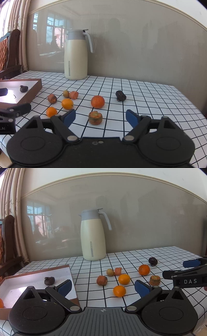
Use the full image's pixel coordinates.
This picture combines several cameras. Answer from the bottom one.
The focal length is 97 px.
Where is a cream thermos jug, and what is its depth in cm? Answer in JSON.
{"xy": [93, 238], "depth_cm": 47.0}
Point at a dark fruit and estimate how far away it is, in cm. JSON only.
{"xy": [49, 281], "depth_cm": 29.2}
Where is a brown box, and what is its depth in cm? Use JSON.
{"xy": [38, 271], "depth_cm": 32.0}
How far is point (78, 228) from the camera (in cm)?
58.3
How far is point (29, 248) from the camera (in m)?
0.592
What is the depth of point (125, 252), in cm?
60.2
